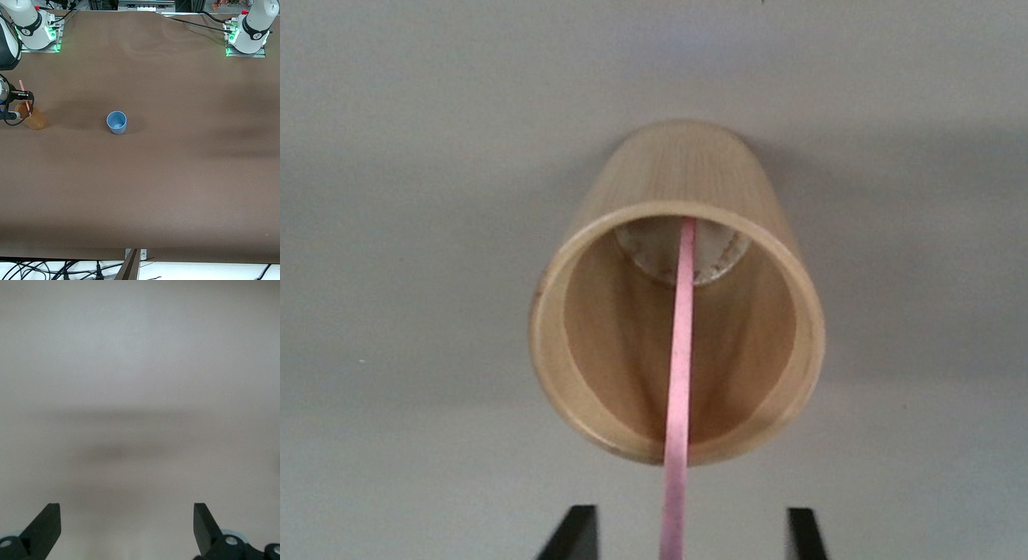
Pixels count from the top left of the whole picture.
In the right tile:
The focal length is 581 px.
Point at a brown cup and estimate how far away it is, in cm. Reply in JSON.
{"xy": [684, 154], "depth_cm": 19.1}
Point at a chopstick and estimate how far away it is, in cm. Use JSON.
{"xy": [678, 416], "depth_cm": 17.1}
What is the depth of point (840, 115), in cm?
25.0
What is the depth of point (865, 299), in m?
0.294
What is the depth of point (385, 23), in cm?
22.6
